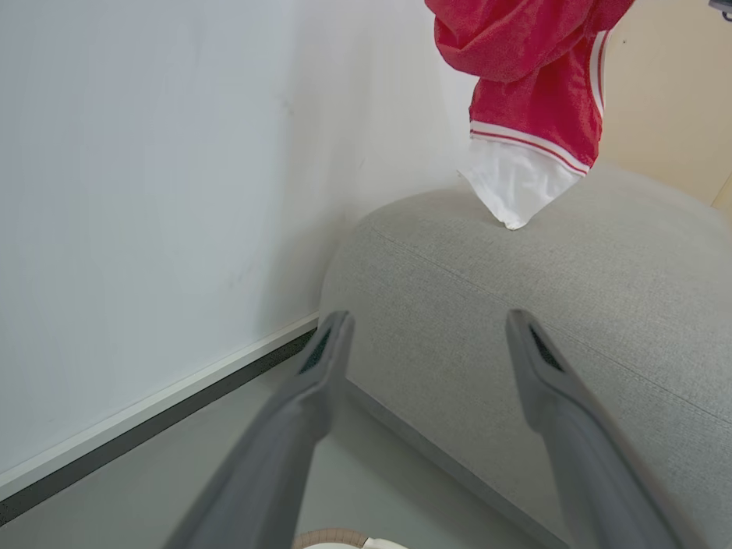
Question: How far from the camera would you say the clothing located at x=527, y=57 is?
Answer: 39.9 centimeters

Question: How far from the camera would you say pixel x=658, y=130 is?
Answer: 135.5 centimeters

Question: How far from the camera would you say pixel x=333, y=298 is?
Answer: 54.2 centimeters

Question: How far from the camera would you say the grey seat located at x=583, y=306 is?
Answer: 38.0 centimeters

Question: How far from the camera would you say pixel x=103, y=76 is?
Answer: 36.2 centimeters

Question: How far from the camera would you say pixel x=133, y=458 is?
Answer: 54.9 centimeters

